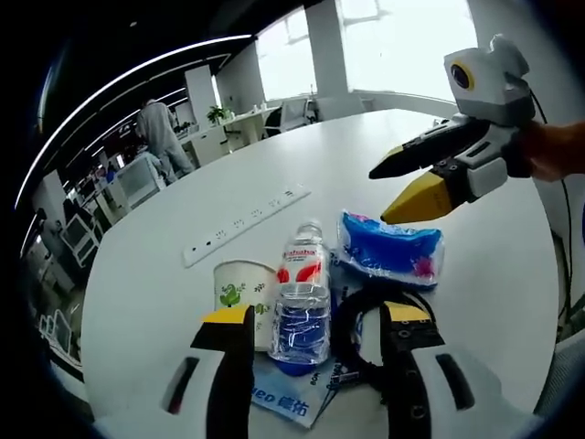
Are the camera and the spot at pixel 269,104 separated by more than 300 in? no
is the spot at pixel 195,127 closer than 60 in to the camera no
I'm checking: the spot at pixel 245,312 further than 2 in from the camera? yes
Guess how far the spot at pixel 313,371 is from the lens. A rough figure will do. 6 in
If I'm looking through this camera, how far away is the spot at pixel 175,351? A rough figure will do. 7 in
